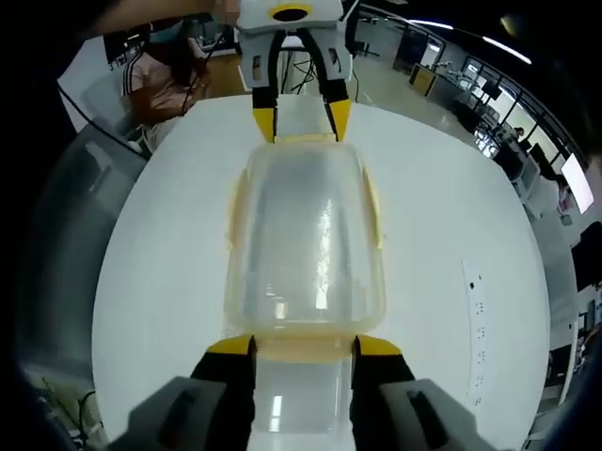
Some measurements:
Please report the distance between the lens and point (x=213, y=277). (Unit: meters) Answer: 0.207 meters
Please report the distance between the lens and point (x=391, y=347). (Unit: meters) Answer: 0.084 meters
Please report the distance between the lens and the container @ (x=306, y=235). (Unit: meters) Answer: 0.189 meters
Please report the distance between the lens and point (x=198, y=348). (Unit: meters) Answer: 0.169 meters
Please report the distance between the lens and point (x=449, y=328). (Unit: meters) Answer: 0.198 meters
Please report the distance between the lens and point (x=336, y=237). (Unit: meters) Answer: 0.189 meters
